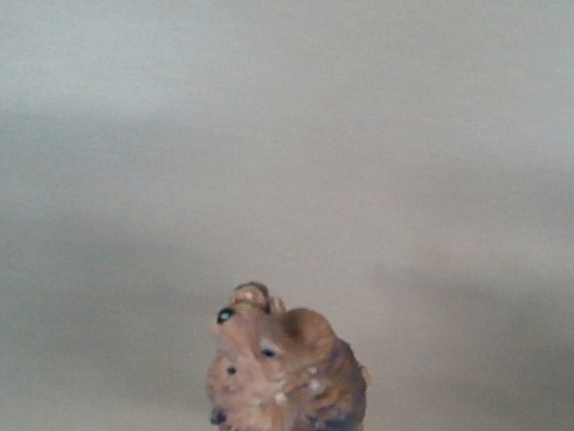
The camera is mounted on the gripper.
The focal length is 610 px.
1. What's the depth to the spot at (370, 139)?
about 274 mm
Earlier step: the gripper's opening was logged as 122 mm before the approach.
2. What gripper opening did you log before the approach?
The gripper opening was logged as 122 mm.
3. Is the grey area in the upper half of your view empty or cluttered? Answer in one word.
Empty
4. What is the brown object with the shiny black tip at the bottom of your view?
It looks like a small furry animal figurine, possibly a bear or a dog.
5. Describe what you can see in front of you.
A small brown animal figurine with its snout tilted upward is partly visible at the bottom of the view, against a blurry, plain greyish background.
